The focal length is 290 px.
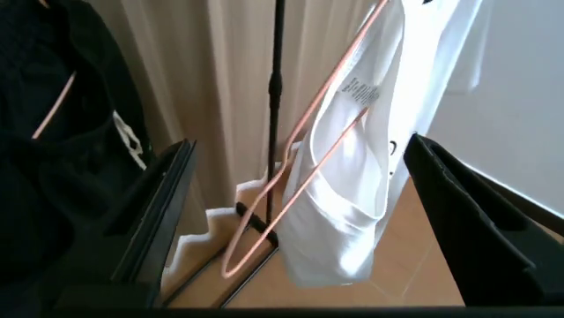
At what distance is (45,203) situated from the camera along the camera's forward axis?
0.948ft

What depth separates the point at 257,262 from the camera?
121.1cm

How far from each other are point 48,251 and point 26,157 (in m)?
0.106

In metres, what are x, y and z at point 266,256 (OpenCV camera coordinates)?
(-0.054, 0.413, 1.219)

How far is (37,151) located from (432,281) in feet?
4.535

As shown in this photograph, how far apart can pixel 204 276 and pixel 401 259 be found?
85.5 centimetres

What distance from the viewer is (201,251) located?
1.225 m

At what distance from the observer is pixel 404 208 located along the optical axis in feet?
4.690

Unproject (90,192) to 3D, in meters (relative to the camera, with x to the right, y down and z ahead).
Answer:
(-0.220, 0.037, 0.329)

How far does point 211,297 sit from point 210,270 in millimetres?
105

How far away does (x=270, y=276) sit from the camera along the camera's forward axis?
1.177 metres

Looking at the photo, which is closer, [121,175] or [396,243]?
[121,175]

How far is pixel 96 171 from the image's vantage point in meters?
0.354

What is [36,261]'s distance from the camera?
29.4cm

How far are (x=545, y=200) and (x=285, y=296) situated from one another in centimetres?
126.2

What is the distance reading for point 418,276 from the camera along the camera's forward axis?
120.9 cm

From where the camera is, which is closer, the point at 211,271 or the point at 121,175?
the point at 121,175

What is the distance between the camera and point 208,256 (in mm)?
1211

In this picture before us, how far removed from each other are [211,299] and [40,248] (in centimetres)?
93.1

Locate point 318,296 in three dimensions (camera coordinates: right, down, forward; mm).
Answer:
(158, 547, 1140)
